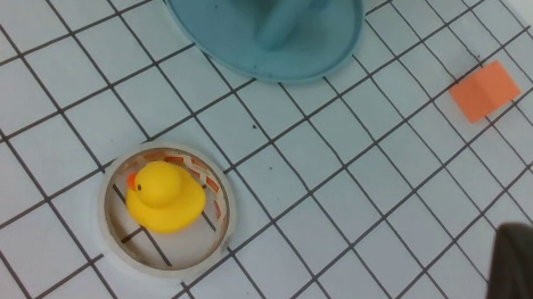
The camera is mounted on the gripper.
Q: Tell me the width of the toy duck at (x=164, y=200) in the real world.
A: about 1.7 inches
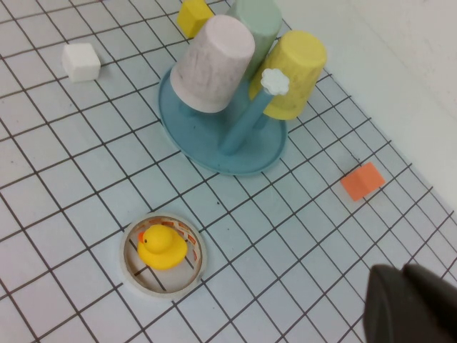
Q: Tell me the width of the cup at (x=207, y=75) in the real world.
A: about 2.7 inches
